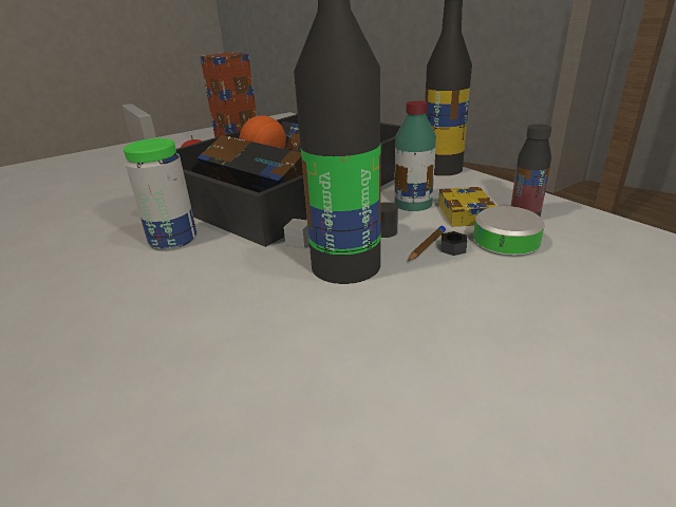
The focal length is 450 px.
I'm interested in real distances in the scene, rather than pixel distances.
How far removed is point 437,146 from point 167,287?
52.2 centimetres

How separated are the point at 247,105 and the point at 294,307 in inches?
21.85

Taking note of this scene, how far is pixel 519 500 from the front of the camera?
0.985 feet

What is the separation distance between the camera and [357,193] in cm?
48.3

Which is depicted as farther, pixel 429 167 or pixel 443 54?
pixel 443 54

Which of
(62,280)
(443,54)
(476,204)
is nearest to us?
(62,280)

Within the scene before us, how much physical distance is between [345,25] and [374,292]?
27.6cm

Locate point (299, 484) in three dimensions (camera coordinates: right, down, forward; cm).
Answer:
(-2.7, 16.2, 31.8)

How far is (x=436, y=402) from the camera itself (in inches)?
14.75

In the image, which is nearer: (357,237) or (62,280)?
(357,237)

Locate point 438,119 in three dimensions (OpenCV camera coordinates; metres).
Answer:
(0.176, -0.233, 0.790)

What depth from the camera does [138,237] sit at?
2.212 feet

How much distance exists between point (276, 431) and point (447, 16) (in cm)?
68.1

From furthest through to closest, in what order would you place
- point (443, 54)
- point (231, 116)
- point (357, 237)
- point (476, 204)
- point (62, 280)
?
point (231, 116) → point (443, 54) → point (476, 204) → point (62, 280) → point (357, 237)

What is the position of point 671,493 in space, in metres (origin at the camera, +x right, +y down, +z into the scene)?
(0.220, 0.159, 0.299)

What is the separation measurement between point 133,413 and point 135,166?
0.322 m

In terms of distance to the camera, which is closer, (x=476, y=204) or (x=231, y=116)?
(x=476, y=204)

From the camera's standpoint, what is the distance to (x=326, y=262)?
0.529 metres

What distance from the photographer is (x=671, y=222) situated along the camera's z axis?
7.892 ft

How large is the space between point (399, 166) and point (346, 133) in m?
0.249

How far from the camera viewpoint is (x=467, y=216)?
0.645 metres

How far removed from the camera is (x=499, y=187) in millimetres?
774

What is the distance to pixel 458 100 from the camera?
771 millimetres
